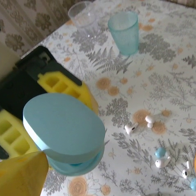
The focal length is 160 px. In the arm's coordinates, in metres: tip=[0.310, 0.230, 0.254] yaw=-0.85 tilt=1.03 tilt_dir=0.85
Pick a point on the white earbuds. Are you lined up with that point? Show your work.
White earbuds: at (130, 128)
Where the gripper would land, going straight down: (148, 186)
Error right in the picture ≈ -0.024 m
Error up in the picture ≈ 0.108 m
Picture right, in the arm's axes = (cos(yaw), sin(yaw)) = (cos(-0.85), sin(-0.85)) = (0.660, -0.751)
Picture up, in the arm's axes = (-sin(yaw), cos(yaw)) = (0.751, 0.660)
Move = error right × picture right + error up × picture up = -0.024 × (0.660, -0.751) + 0.108 × (0.751, 0.660) = (0.065, 0.089) m
Goal = tip + move = (0.310, 0.230) + (0.065, 0.089) = (0.375, 0.319) m
Distance to move = √(0.065² + 0.089²) = 0.110 m
Lined up (within 0.02 m)? 0.110 ≥ 0.02, so no
